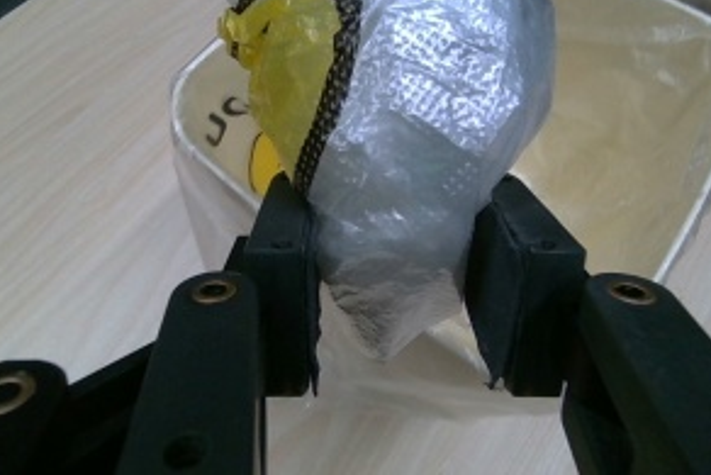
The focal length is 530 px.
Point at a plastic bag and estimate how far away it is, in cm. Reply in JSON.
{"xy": [385, 28], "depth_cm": 8.2}
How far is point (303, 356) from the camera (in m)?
0.080
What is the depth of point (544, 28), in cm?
9.3
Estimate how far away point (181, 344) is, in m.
0.061
